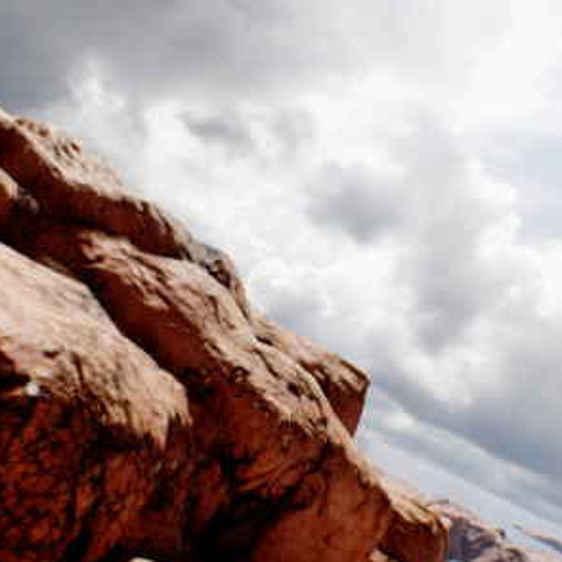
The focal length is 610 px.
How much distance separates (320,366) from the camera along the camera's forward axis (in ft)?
141

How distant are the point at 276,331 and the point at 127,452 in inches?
842

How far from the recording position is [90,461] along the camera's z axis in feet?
62.6

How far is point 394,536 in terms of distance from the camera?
52.8m

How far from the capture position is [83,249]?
30.7 meters

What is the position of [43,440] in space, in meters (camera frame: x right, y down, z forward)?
(-6.66, 4.50, 18.05)

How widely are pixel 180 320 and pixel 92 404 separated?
12.4m

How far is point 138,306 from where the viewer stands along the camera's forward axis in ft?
99.7

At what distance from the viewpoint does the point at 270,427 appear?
99.0 feet

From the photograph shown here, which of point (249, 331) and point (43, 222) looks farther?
point (249, 331)

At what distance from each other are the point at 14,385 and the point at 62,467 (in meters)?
2.78

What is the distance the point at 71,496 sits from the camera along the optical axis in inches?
734

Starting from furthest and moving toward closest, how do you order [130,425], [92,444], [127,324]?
[127,324] > [130,425] > [92,444]

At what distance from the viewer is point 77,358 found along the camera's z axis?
2025 cm

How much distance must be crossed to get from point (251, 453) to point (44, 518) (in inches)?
508

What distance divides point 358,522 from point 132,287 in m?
18.6

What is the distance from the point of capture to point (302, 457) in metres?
32.1

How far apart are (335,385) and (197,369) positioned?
15.6 metres

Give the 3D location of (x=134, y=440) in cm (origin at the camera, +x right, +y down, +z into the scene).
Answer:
(-482, 534, 2117)

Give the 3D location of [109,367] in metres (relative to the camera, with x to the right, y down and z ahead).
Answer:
(-5.72, 2.93, 21.37)

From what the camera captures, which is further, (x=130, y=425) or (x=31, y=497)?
(x=130, y=425)

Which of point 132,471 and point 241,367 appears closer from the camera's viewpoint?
point 132,471

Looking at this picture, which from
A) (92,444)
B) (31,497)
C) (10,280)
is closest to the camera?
(31,497)
